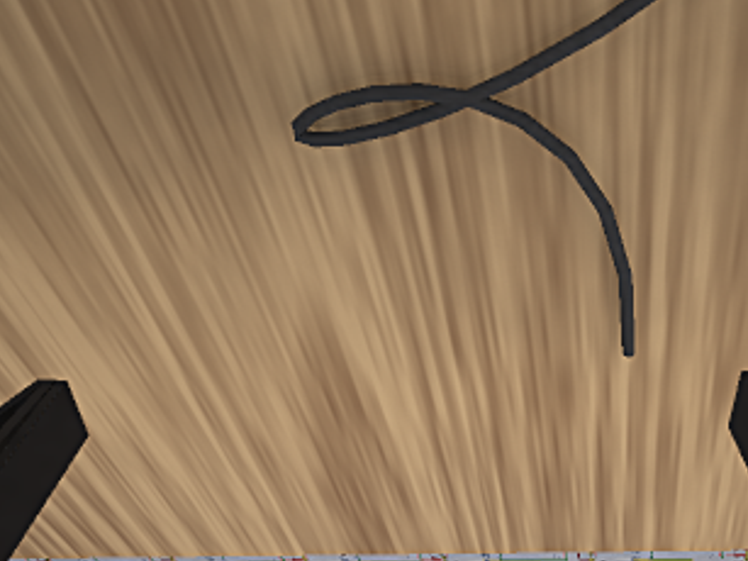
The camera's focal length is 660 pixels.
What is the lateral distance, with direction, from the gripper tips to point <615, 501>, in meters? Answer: right 0.071
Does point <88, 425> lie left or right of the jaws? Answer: left
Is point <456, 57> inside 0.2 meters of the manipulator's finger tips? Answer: yes
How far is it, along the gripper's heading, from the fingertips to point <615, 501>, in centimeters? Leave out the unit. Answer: 10.5
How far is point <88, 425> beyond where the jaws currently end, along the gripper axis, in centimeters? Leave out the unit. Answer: 11.3
